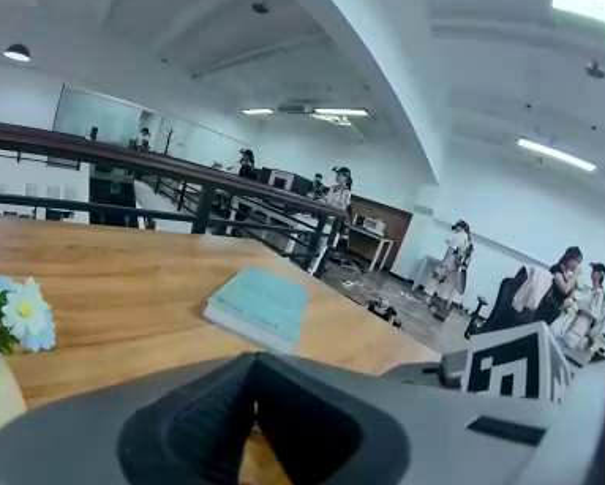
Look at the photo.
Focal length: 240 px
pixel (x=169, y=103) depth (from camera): 4.50 m
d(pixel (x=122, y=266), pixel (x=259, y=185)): 0.91 m
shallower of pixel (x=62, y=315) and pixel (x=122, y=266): pixel (x=62, y=315)
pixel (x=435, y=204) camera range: 4.47 m
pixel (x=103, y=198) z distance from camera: 3.32 m
